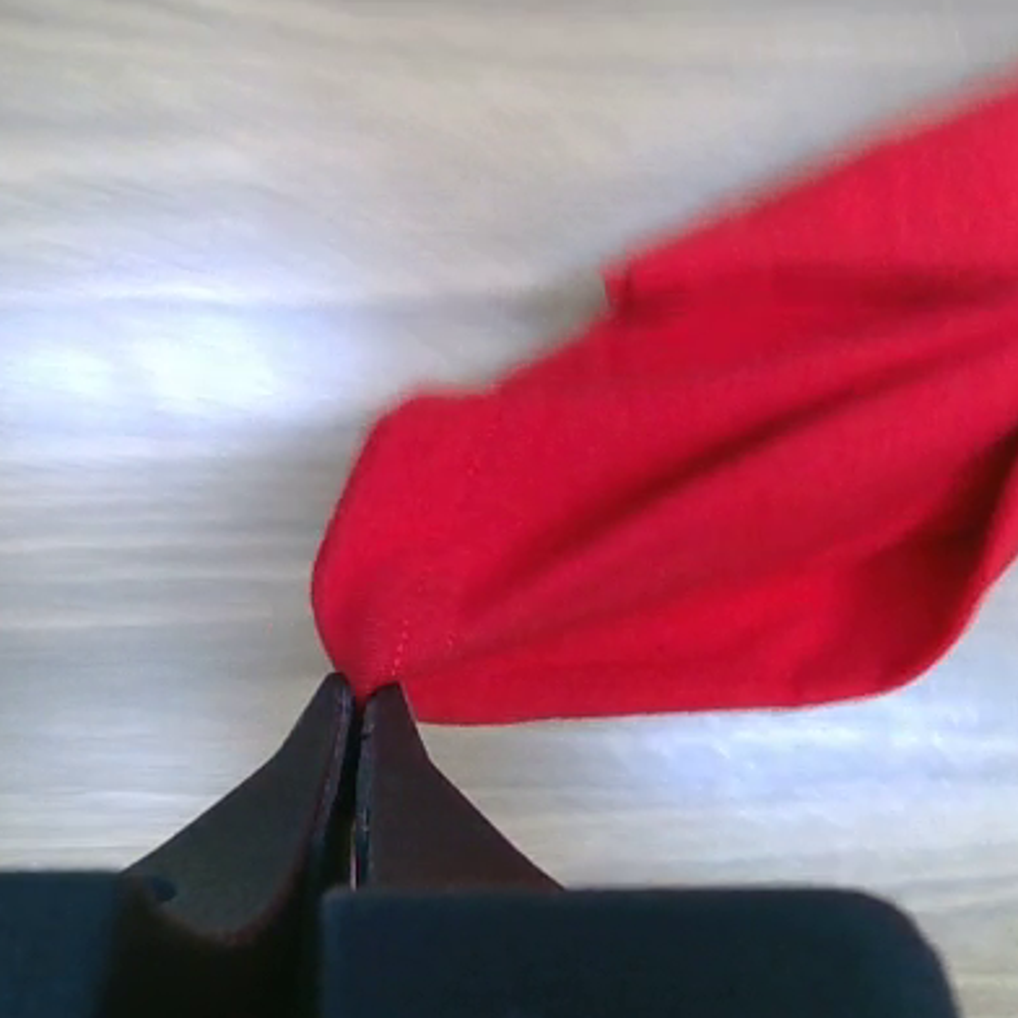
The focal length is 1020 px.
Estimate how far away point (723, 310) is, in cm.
20.8
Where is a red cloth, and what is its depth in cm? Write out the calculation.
Location: (751, 497)
Opposite edges: (730, 215), (939, 653)
Apparent size = √((939 − 730)² + (653 − 215)²) = 485 px
Real size ≈ 10.2 cm
Depth = focal length × real size ÷ apparent size = 1020 × 10.2 ÷ 485 = 21.5 cm
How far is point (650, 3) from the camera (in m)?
0.20
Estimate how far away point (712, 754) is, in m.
0.23
